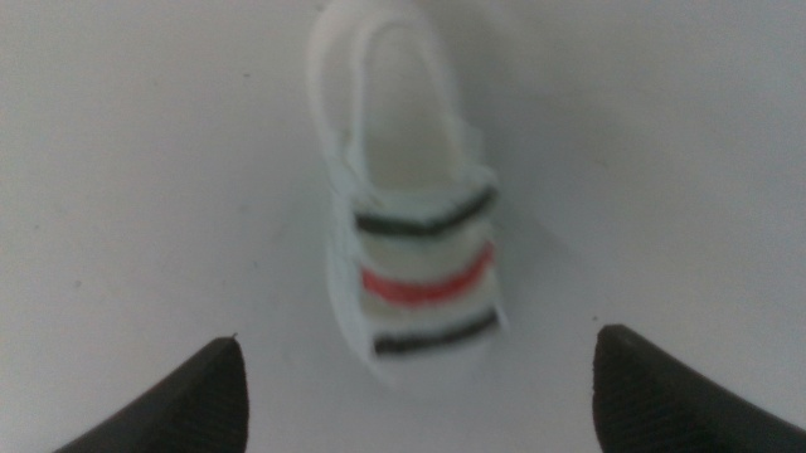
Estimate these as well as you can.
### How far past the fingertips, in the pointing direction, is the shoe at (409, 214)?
6.4cm from the fingertips.

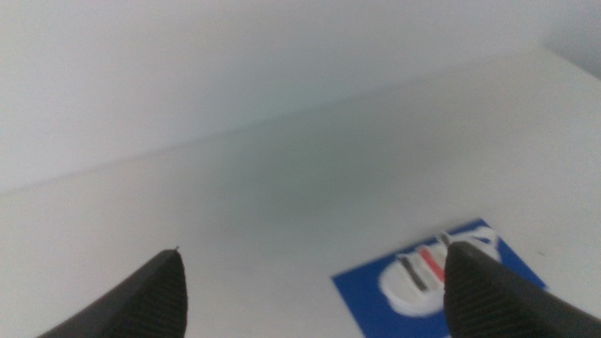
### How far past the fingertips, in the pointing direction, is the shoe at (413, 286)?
24.5cm from the fingertips.

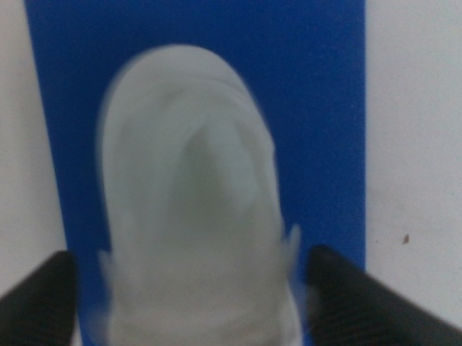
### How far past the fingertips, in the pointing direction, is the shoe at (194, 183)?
2.7cm from the fingertips.

